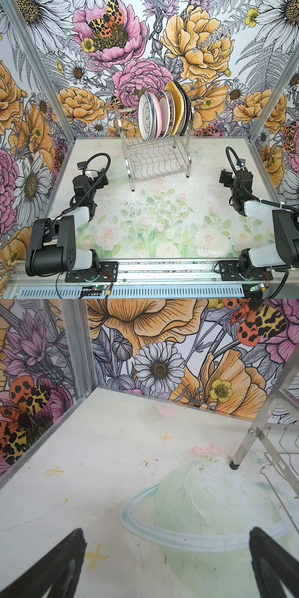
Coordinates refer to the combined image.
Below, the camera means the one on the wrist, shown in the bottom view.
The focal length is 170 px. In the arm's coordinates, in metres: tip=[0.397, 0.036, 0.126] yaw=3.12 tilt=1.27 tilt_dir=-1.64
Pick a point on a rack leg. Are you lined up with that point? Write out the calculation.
Rack leg: pixel (242, 443)
Where the gripper would land if lowered straight down: (151, 579)
Offset right in the image ≈ 0.134 m
Offset up in the image ≈ 0.165 m
Image right, in the arm's axes = (cos(yaw), sin(yaw)) = (cos(3.12), sin(3.12)) = (-1.000, 0.022)
Image up, in the arm's axes = (-sin(yaw), cos(yaw)) = (-0.022, -1.000)
Move = offset right * image right + offset up * image up = 0.134 * (-1.000, 0.022) + 0.165 * (-0.022, -1.000) = (-0.138, -0.162) m
Goal = tip + move = (0.397, 0.036) + (-0.138, -0.162) = (0.259, -0.126) m
Length of the move = sqrt((-0.138)^2 + (-0.162)^2) = 0.213 m
Lined up (within 0.02 m)? 0.213 >= 0.02, so no
